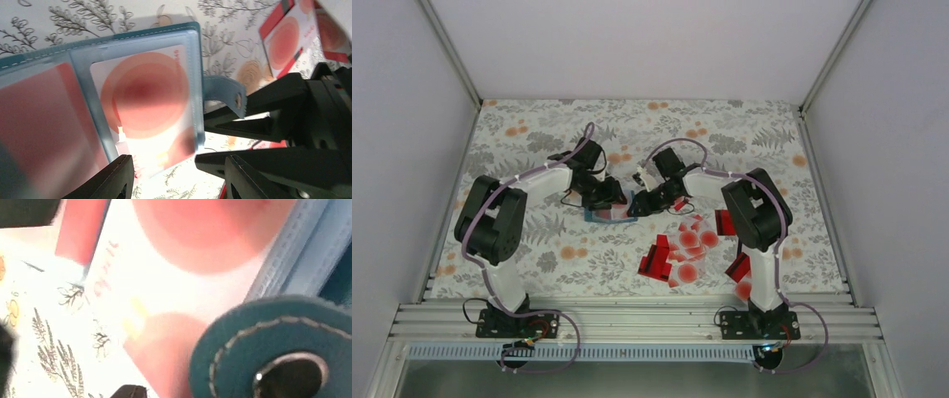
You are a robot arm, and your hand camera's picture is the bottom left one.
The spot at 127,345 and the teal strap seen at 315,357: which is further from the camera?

The spot at 127,345

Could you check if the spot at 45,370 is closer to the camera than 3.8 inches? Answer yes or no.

No

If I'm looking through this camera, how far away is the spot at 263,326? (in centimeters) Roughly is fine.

5 centimeters

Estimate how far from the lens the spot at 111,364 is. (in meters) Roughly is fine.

0.15 meters

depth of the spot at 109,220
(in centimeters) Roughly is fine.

12 centimeters

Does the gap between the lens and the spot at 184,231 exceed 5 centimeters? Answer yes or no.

Yes

